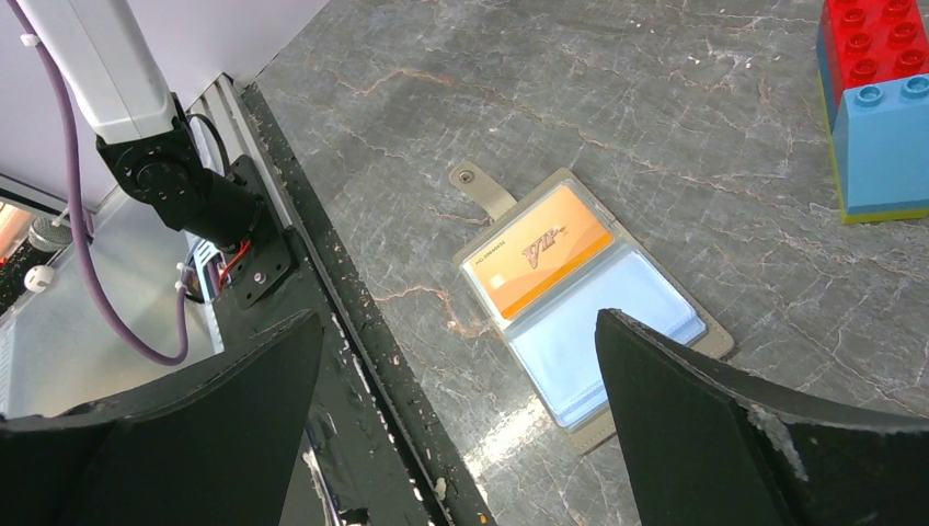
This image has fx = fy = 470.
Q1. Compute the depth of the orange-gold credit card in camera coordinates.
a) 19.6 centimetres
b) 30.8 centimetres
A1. b) 30.8 centimetres

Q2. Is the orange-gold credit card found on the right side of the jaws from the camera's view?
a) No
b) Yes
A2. b) Yes

